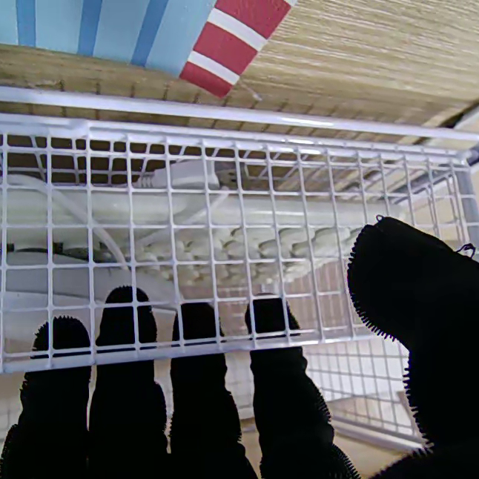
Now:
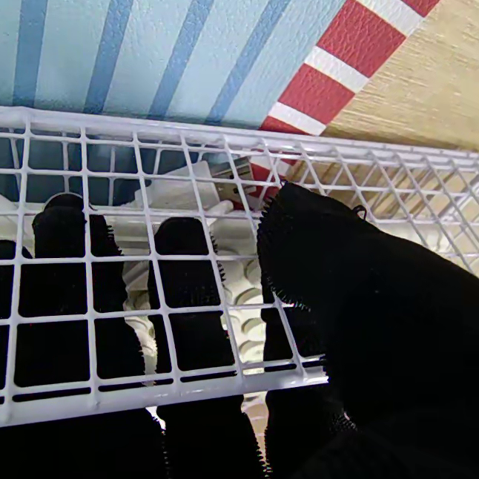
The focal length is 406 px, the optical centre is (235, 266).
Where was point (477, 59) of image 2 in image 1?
out of view
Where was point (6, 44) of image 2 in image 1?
out of view
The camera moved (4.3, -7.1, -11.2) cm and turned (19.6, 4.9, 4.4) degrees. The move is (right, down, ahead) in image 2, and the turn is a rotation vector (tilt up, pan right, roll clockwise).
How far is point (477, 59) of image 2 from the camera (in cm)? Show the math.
Same point in image 1: out of view, so can't triangulate
Depth by eye ≈ 12.3 cm
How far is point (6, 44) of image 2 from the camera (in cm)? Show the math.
Same point in image 1: out of view, so can't triangulate
Depth by eye ≈ 9.3 cm
